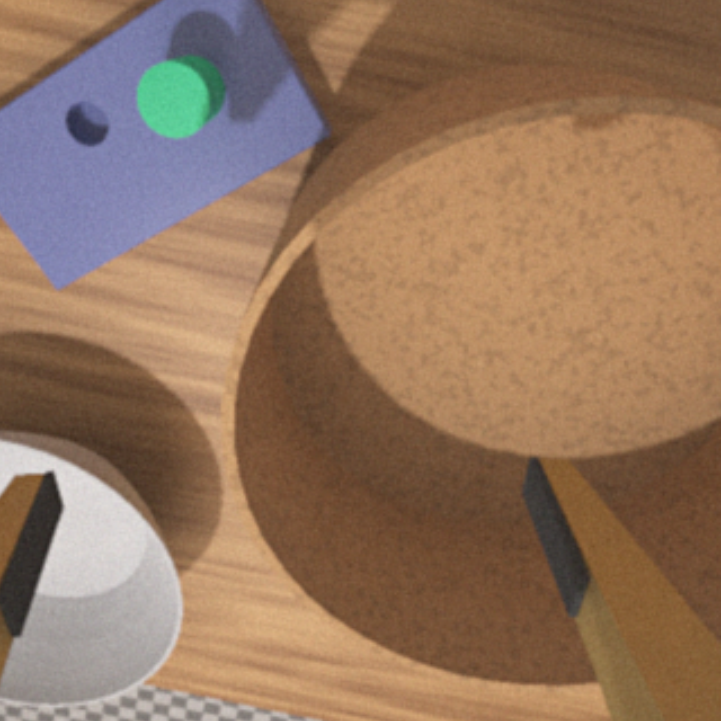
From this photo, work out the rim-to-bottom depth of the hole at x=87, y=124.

8 millimeters

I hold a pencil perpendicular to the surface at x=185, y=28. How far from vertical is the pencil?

0 deg

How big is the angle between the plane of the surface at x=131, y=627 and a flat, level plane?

55 deg

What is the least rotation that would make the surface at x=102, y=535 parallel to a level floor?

0 deg

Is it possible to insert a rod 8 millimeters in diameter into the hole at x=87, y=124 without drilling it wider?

yep

